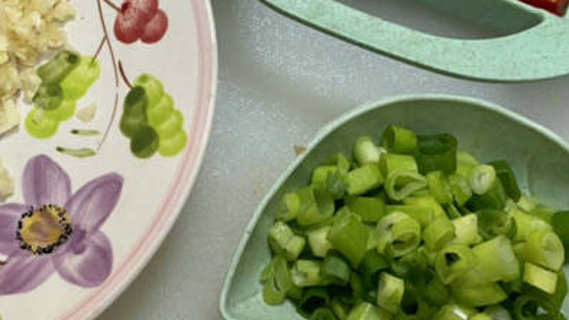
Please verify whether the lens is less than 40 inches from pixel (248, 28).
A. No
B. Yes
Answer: B
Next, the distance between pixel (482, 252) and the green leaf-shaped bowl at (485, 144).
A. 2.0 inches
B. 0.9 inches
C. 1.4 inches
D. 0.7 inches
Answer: A
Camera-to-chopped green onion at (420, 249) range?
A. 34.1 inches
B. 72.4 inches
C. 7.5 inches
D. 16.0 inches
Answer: D
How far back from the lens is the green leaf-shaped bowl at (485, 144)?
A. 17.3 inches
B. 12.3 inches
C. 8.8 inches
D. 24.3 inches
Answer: A
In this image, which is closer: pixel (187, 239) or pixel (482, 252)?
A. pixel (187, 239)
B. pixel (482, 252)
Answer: B
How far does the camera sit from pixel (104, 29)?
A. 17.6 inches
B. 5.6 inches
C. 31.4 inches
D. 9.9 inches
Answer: A
